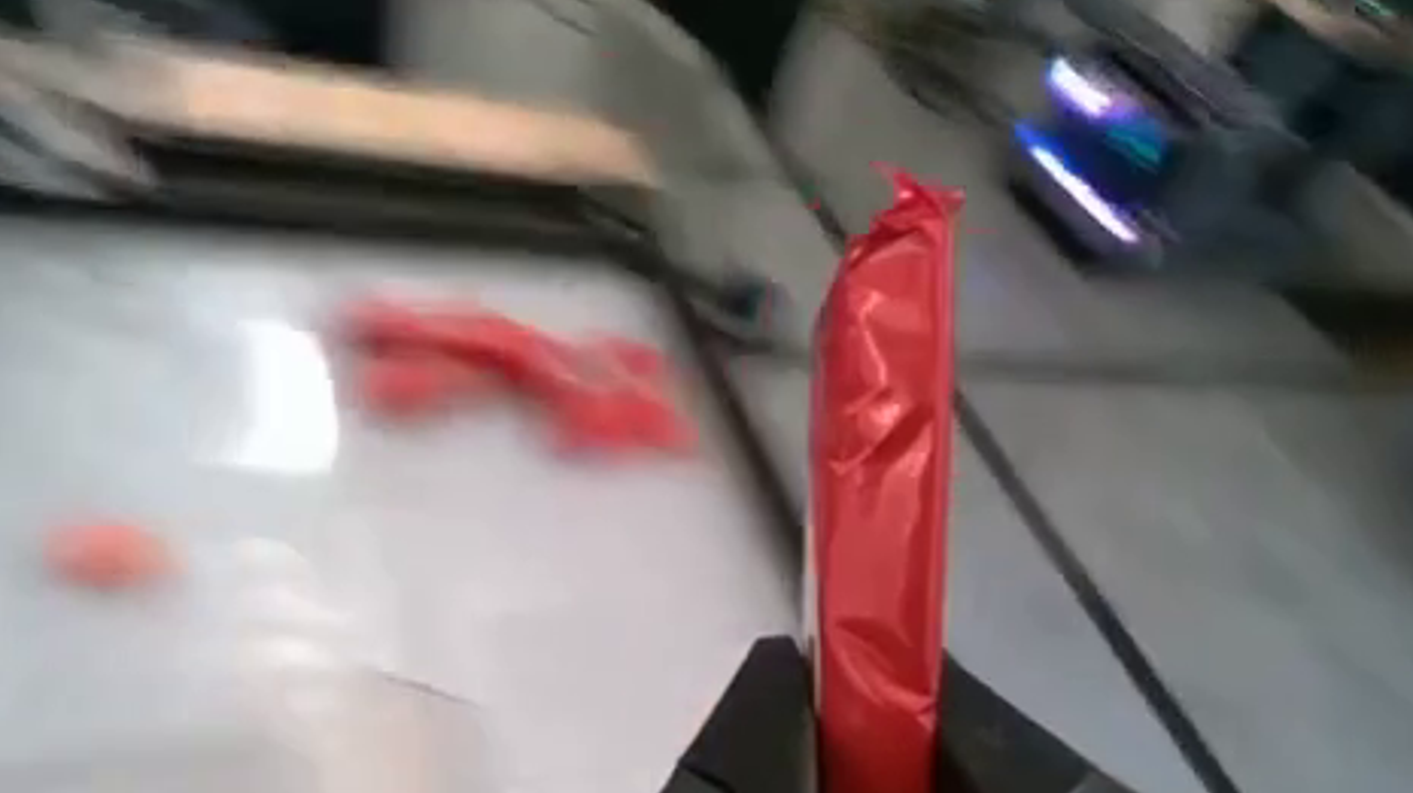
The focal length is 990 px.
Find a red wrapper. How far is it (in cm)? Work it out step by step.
Location: (882, 338)
Edge pixels: (814, 614), (939, 618)
Span in the image = √((939 − 814)² + (618 − 614)²) = 125 px
Physical span ≈ 1.0 cm
Depth = focal length × physical span ÷ span in the image = 990 × 1.0 ÷ 125 = 7.9 cm
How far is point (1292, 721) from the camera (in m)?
1.891
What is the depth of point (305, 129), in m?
0.565
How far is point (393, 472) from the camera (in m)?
0.435
